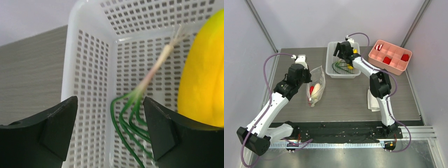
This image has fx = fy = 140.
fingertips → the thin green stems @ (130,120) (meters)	0.121
